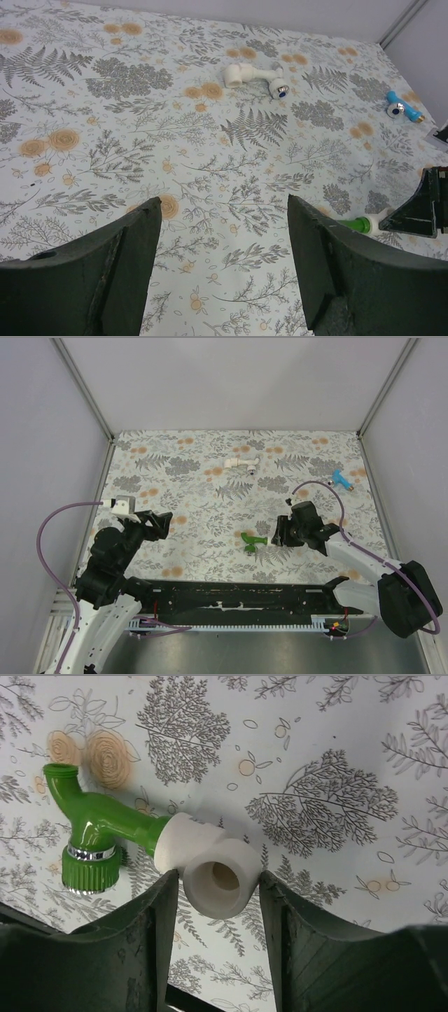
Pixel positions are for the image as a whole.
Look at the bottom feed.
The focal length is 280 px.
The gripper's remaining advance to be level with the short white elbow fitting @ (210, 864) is 0.2 inches.
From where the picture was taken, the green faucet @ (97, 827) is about 6.6 inches away.
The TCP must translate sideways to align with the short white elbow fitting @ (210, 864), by 0.2 inches left.
